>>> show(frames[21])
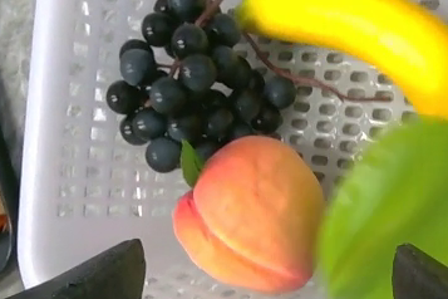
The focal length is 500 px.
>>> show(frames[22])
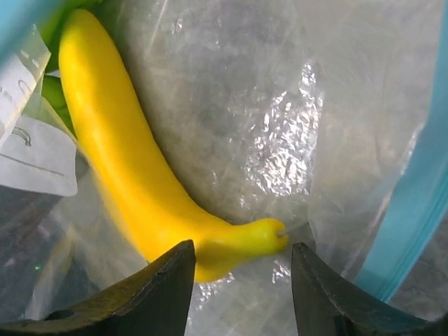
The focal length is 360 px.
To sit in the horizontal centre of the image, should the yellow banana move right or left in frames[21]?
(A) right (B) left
(B)

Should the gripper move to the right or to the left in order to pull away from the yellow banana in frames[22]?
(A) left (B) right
(B)

